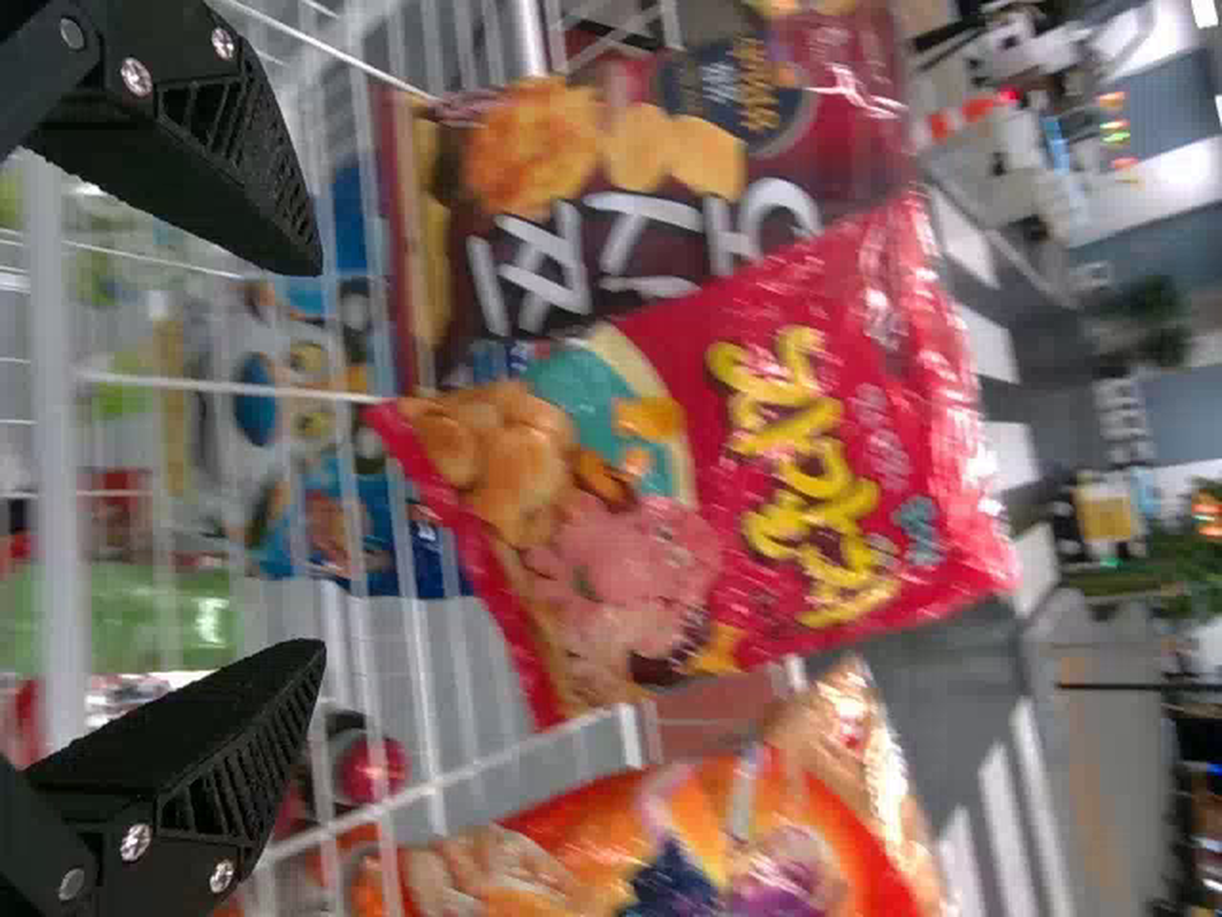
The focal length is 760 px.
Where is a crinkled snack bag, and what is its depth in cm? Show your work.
Pixel: (732, 482)
Edges: (476, 585), (974, 385)
Apparent span = sqrt((974 - 476)^2 + (585 - 385)^2) = 537 px
Real span ≈ 22.8 cm
Depth = focal length * real span / apparent span = 760 * 22.8 / 537 = 32.3 cm
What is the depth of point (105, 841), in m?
0.095
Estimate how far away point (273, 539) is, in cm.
42.7
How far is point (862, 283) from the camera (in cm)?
28.9
